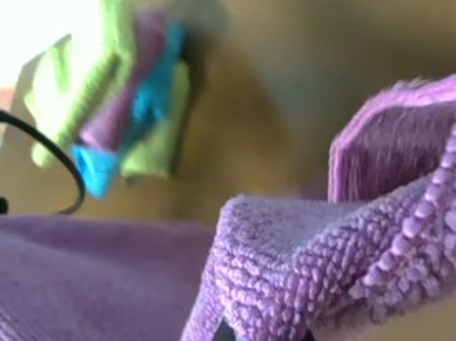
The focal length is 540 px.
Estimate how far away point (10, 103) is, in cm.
104.9
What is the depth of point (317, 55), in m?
0.40
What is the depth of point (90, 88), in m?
0.47
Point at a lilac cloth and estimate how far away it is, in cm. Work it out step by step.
Pixel: (104, 130)
Opposite edges: (96, 148), (161, 12)
Size in the image = sqrt((161 - 96)^2 + (148 - 12)^2) = 151 px
Physical size ≈ 14.5 cm
Depth = focal length * physical size / size in the image = 540 * 14.5 / 151 = 51.9 cm
